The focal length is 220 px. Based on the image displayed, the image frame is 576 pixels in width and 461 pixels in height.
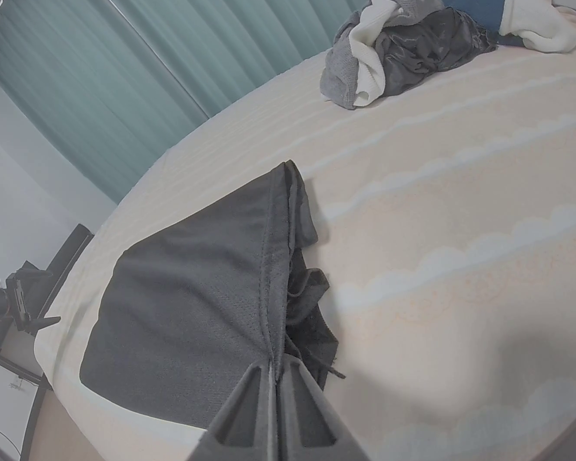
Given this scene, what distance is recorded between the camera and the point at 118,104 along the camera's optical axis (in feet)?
4.605

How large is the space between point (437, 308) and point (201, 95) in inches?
70.89

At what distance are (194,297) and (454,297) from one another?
0.513 feet

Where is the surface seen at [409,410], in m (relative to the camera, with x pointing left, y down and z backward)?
(-0.051, 0.071, -0.069)

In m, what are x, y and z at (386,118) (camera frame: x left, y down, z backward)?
(-0.109, -0.123, -0.226)

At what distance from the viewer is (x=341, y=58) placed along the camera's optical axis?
0.267 m

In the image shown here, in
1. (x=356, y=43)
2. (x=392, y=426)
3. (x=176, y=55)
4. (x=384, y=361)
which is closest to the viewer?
(x=392, y=426)

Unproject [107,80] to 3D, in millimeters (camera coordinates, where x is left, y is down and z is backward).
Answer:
(1369, -1197, -1244)

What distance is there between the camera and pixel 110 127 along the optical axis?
154.0 centimetres

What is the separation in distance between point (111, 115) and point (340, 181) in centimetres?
218.9

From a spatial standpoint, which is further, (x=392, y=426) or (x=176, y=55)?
(x=176, y=55)

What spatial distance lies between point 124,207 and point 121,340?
0.911 metres

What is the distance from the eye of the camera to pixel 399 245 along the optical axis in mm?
125

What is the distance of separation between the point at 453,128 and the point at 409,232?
0.119 meters

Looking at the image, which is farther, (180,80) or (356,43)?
(180,80)

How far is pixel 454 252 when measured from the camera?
10.4 cm

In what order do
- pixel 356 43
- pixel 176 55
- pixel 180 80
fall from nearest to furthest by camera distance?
pixel 356 43 < pixel 176 55 < pixel 180 80

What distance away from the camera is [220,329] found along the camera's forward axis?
12.2 centimetres

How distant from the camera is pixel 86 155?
67.34 inches

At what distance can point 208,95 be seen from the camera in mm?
1426

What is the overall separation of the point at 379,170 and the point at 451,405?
0.533 feet

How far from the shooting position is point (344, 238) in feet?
0.491

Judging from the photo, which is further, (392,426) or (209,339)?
(209,339)
